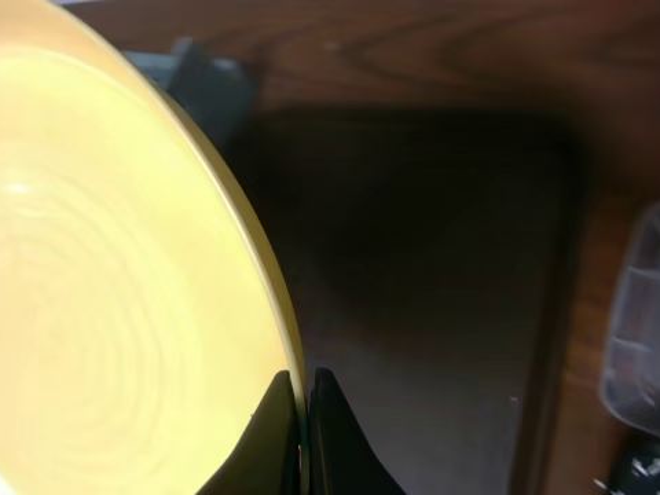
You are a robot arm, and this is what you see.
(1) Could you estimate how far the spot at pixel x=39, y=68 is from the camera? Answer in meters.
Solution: 0.140 m
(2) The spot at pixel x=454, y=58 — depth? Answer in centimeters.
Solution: 38.5 cm
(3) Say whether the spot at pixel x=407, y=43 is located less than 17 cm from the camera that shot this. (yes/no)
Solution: no
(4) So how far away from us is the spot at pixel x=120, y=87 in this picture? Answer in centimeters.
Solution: 13.3 cm
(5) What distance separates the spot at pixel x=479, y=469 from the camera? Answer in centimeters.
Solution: 28.5 cm
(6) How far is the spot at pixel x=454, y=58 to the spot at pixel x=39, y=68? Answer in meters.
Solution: 0.333 m
